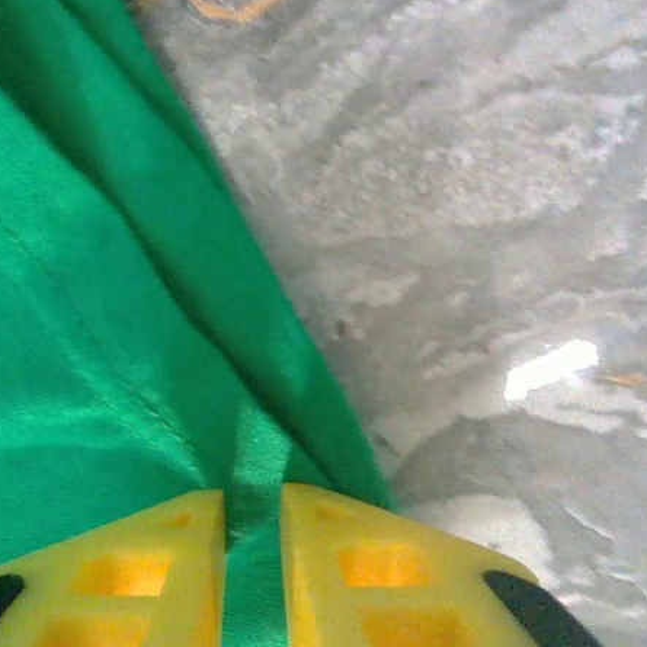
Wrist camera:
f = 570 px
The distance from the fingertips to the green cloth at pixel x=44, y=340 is 4.5 cm.
